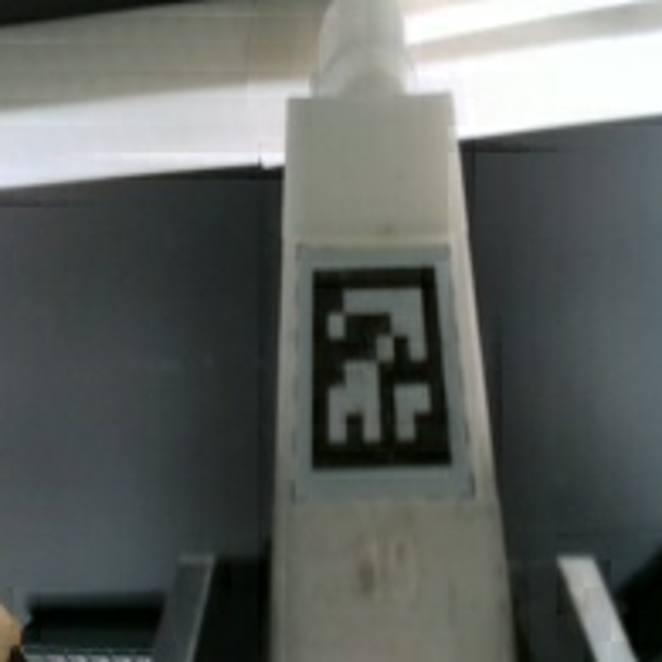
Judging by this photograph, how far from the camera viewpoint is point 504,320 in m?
0.280

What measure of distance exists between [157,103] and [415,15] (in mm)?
90

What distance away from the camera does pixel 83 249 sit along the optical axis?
0.272 metres

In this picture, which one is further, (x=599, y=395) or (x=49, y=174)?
(x=599, y=395)

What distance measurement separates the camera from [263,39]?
190mm

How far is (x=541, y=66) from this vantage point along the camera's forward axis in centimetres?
17.2

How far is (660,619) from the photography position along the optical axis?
0.406 metres

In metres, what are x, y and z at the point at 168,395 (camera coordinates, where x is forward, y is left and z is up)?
(0.329, 0.099, -0.022)

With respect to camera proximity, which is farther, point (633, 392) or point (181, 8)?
point (633, 392)

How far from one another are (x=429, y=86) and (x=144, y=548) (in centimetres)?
34.1

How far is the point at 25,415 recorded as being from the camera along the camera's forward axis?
0.347 meters

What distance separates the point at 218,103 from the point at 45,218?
0.126 meters

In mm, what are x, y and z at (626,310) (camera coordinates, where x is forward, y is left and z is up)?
(272, -151, 6)

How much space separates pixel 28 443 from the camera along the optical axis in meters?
0.362

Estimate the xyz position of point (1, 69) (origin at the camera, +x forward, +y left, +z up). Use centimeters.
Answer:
(19.9, 12.0, 5.4)

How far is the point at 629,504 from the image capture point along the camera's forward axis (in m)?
0.362

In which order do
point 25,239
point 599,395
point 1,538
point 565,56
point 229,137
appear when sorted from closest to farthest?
point 565,56 → point 229,137 → point 25,239 → point 599,395 → point 1,538

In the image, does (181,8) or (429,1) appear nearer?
(429,1)

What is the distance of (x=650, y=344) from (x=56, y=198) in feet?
0.997

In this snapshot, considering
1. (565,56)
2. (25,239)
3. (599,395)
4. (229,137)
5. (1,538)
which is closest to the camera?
(565,56)

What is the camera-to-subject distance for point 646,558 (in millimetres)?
396

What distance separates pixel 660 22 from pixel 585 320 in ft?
0.420

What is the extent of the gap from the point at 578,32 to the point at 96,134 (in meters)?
0.165
